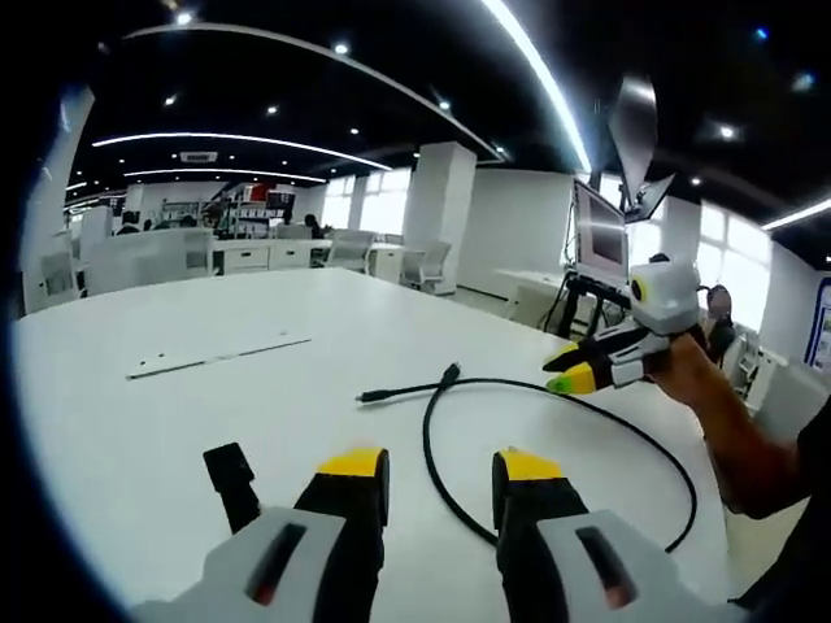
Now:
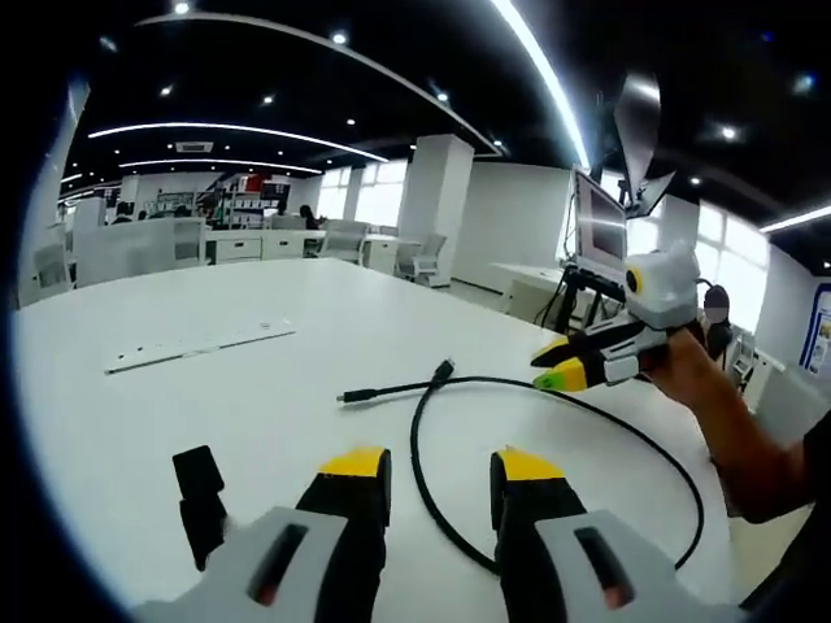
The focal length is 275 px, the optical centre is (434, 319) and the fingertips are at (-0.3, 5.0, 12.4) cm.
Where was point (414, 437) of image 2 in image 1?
[425, 433]
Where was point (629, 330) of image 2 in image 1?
[634, 335]
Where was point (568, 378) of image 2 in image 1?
[577, 381]
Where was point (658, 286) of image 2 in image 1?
[661, 294]
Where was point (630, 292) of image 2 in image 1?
[635, 301]
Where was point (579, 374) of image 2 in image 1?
[588, 378]
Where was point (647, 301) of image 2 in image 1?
[650, 309]
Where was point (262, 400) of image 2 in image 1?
[284, 402]
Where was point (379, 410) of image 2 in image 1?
[393, 409]
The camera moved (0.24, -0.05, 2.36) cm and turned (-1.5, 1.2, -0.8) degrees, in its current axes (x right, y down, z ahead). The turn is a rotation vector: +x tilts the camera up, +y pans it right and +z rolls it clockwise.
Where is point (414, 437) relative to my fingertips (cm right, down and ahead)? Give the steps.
Same point in image 1: (425, 433)
Lens distortion: too large to triangulate
Depth by eye ~ 19.7 cm
Right of the camera ~ -1.6 cm
Down from the camera ~ 9.1 cm
From the fingertips = (right, down, depth) - fingertips = (-1.6, 9.1, 19.7) - (-0.3, 5.0, 12.4) = (-1.3, 4.1, 7.3) cm
Would the fingertips close on that exact spot? no
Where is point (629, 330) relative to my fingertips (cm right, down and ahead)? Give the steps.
Same point in image 1: (634, 335)
Lens distortion: too large to triangulate
Depth by eye ~ 22.2 cm
Right of the camera ~ 19.2 cm
Down from the camera ~ 1.1 cm
From the fingertips = (right, down, depth) - fingertips = (19.2, 1.1, 22.2) - (-0.3, 5.0, 12.4) = (19.5, -3.9, 9.8) cm
Would the fingertips close on that exact spot? no
